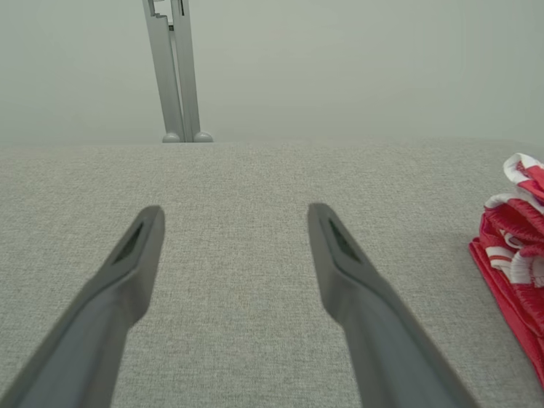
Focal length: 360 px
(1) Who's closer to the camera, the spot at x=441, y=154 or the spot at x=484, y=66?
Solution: Going with the spot at x=441, y=154.
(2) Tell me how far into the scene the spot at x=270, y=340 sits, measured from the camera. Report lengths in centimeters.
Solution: It's about 22.5 centimeters away.
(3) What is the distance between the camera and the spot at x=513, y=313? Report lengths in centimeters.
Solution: Its depth is about 24.9 centimeters.
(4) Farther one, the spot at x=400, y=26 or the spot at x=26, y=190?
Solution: The farther one is the spot at x=400, y=26.
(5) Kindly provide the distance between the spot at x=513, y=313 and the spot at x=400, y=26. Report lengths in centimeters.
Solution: Looks like 54.6 centimeters.
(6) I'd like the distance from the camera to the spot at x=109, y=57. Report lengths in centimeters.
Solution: Estimated at 63.9 centimeters.
